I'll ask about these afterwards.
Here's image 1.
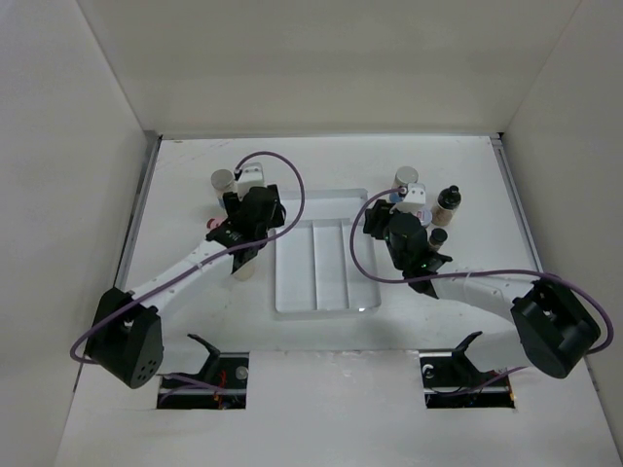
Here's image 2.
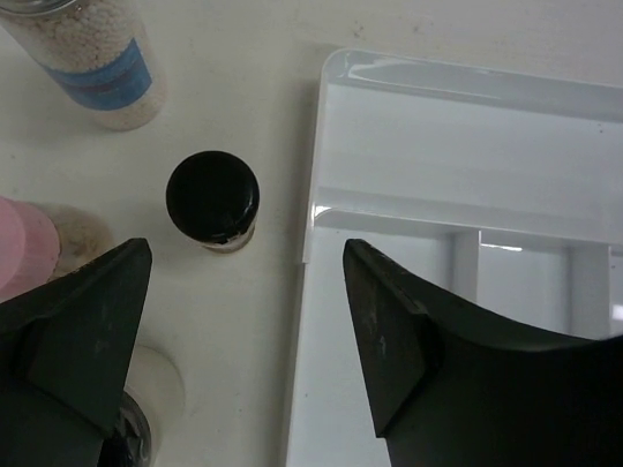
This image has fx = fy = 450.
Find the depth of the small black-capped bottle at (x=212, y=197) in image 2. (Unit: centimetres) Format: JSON {"result_cm": 19.2}
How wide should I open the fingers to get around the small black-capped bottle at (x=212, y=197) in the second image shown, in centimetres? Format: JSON {"result_cm": 4.0}
